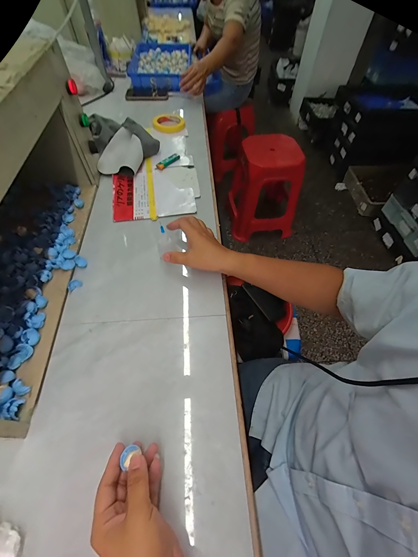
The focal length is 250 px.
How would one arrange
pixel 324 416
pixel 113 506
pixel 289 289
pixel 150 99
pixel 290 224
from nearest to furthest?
1. pixel 113 506
2. pixel 324 416
3. pixel 289 289
4. pixel 150 99
5. pixel 290 224

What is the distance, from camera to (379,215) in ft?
5.075

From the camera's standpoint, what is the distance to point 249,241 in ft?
4.910

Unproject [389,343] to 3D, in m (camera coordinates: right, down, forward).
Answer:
(0.201, 0.073, 0.281)

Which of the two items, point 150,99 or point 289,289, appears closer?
point 289,289

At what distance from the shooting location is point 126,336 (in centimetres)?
45.2

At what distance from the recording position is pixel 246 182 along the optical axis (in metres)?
1.290

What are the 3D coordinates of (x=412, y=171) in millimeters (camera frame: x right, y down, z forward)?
(1018, -536, 1255)

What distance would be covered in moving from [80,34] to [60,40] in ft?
0.946

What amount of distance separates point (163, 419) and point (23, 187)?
0.653 meters

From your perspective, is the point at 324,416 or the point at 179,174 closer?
the point at 324,416

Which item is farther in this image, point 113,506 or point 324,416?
point 324,416

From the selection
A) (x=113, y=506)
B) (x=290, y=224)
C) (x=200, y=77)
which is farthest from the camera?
(x=290, y=224)

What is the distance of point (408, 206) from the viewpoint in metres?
1.314

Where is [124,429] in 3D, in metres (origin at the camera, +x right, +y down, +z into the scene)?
(-0.127, 0.229, 0.381)

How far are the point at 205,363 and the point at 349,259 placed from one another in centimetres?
133.0

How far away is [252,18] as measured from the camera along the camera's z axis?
1012 millimetres

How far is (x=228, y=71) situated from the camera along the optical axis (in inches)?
52.08

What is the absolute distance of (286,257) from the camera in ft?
4.813

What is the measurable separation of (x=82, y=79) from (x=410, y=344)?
120.7 cm

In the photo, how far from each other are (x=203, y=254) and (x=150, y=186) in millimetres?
311

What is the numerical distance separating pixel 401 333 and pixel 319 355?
99.1cm

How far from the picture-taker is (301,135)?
2.173 m
